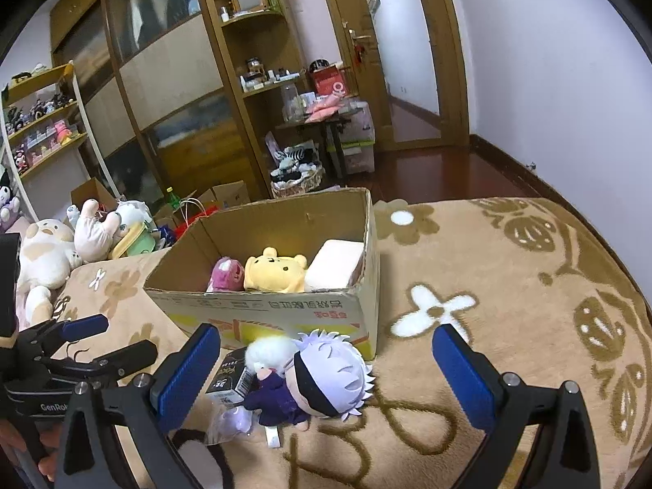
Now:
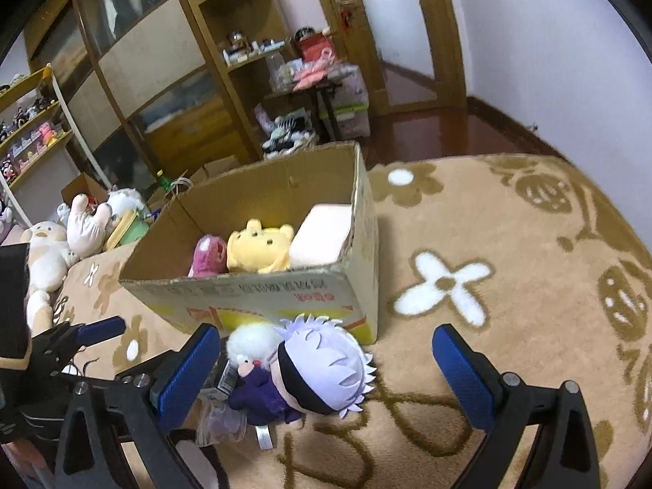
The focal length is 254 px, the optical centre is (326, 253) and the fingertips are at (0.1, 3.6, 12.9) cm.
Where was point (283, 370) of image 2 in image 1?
[298, 375]
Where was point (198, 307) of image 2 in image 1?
[221, 319]
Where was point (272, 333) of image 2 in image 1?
[288, 344]
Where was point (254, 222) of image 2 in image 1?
[270, 249]
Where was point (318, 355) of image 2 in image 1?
[329, 363]
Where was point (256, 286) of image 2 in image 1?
[283, 303]
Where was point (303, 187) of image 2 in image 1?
[318, 223]
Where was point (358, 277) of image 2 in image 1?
[365, 301]
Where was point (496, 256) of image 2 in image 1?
[482, 289]
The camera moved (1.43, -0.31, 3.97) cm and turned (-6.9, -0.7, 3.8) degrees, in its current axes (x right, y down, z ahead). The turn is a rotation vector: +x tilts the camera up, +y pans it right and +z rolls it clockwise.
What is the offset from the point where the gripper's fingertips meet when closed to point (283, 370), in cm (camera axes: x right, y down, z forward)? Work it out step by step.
In image 1: (298, 375)
Lens distortion: too large to triangulate
Estimated depth ≈ 15.4 cm
Right of the camera ≈ -2.9 cm
Down from the camera ≈ 7.8 cm
From the fingertips = (right, down, depth) - fingertips = (-2.9, 7.8, 15.4) - (0.1, 3.6, 12.9) = (-3.0, 4.2, 2.5) cm
Between the fingers? no
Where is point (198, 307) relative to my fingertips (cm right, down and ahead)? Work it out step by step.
In image 1: (221, 319)
Lens distortion: too large to triangulate
Estimated depth ≈ 19.0 cm
Right of the camera ≈ -10.8 cm
Down from the camera ≈ 4.5 cm
From the fingertips = (right, down, depth) - fingertips = (-10.8, 4.5, 19.0) - (0.1, 3.6, 12.9) = (-10.9, 0.9, 6.1) cm
Between the fingers? no
